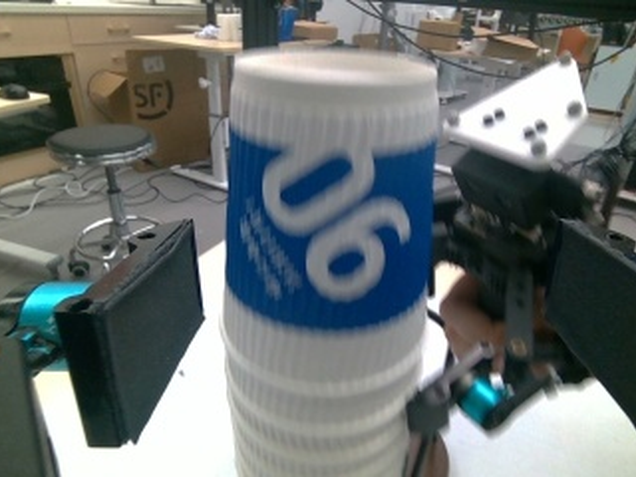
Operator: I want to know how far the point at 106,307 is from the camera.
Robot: Maybe 6.4 cm.
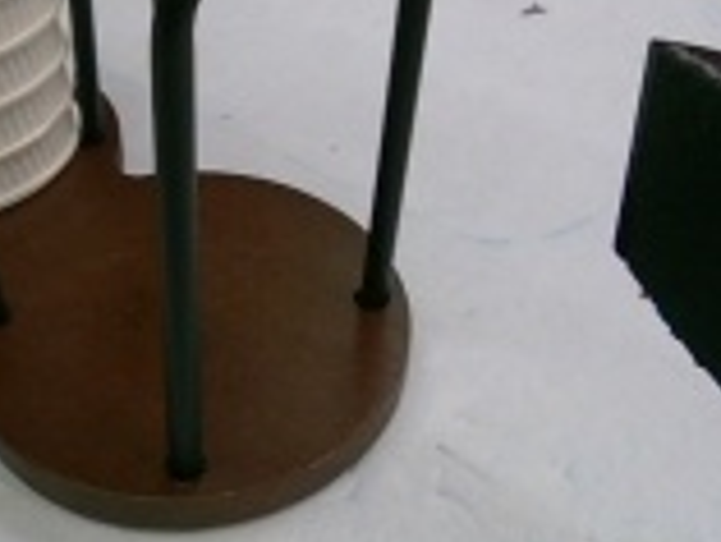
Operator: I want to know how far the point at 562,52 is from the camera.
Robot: Maybe 35.7 cm.
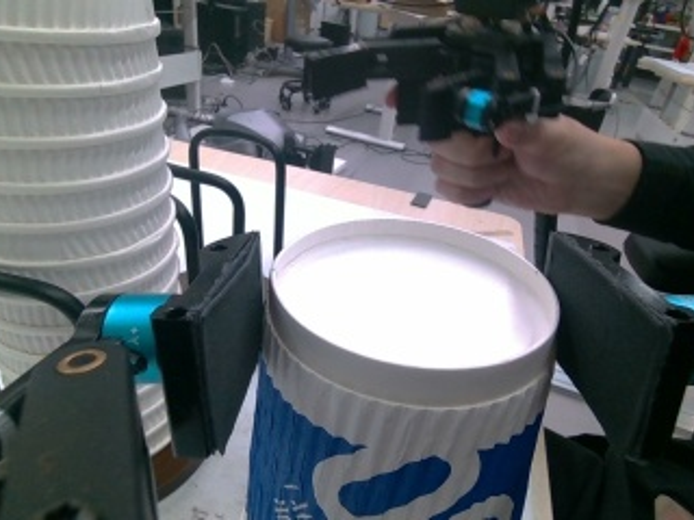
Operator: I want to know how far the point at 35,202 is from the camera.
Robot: Maybe 15.4 cm.
